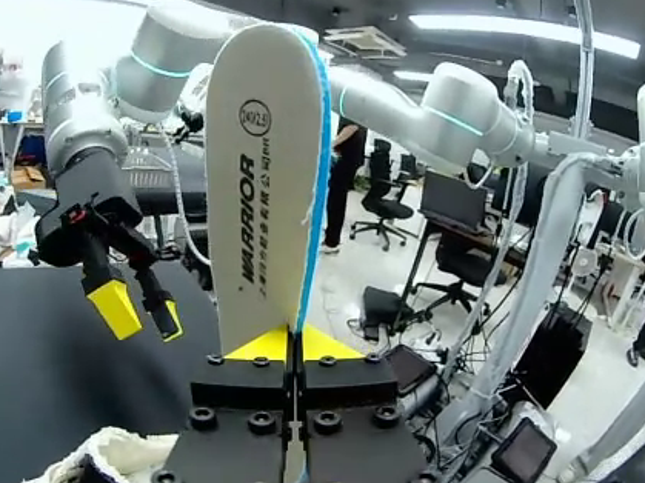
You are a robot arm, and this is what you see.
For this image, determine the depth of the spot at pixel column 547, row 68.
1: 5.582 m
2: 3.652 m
2
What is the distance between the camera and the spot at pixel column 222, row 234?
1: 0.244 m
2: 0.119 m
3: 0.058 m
2
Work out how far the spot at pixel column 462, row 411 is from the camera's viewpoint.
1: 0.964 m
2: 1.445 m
1
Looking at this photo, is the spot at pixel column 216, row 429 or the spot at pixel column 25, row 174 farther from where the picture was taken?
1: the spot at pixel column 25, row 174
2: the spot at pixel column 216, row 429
1
